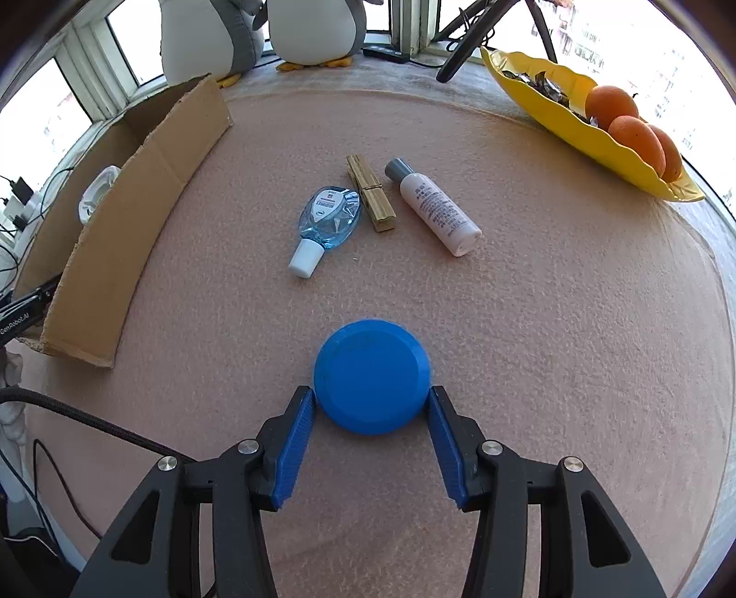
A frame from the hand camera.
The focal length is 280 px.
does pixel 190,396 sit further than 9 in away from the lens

No

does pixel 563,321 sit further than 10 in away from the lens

No

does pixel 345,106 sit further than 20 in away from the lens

No

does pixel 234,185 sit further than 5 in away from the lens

Yes

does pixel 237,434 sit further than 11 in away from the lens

No

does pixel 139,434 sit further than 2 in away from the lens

Yes

